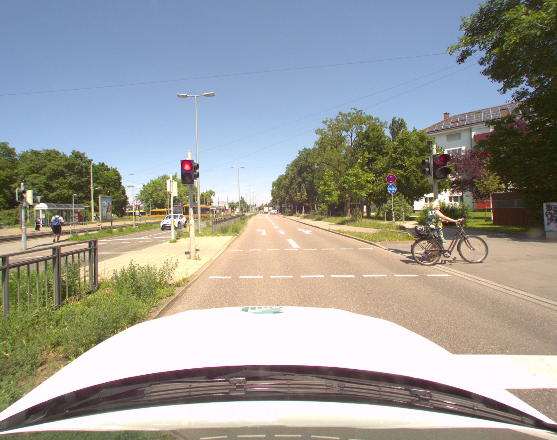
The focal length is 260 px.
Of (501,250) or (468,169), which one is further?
(468,169)

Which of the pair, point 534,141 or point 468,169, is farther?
point 468,169

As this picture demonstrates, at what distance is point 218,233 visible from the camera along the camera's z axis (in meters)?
14.9

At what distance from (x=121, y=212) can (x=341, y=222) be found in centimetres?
7408

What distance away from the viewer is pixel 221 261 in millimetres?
7623

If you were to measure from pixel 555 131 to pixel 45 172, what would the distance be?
6594 cm

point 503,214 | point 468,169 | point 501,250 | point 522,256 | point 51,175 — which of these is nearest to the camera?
point 522,256

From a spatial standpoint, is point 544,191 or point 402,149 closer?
point 544,191

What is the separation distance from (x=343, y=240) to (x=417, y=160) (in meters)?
19.9

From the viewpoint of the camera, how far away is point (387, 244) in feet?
35.3

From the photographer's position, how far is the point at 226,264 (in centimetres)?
739

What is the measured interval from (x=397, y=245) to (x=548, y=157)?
766 centimetres

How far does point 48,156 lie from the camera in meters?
50.9

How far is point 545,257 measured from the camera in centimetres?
738

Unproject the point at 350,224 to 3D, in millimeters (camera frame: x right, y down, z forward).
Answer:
(5794, 344, 21644)

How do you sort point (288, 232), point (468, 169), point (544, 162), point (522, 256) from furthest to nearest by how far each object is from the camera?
point (468, 169) → point (288, 232) → point (544, 162) → point (522, 256)

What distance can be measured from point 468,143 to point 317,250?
48.1 meters

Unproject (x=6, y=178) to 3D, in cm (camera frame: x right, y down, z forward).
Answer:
(-6873, -1024, 5903)

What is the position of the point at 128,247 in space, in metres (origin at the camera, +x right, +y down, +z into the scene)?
(-7.22, 1.29, 11.78)

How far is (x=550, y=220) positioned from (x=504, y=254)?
4.80 metres

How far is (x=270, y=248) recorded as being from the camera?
10.3 meters

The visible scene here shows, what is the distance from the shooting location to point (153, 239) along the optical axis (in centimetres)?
1531

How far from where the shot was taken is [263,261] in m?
7.49
